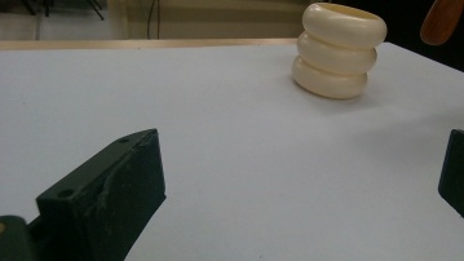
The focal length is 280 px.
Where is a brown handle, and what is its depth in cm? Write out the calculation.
Pixel: (440, 23)
Edge pixels: (435, 4), (459, 16)
Size in the image = sqrt((459 - 435)^2 + (16 - 4)^2) = 27 px
Actual size ≈ 2.6 cm
Depth = focal length * actual size / size in the image = 280 * 2.6 / 27 = 27.0 cm
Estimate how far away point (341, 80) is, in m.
0.342
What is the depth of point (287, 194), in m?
0.208
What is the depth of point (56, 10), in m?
2.724
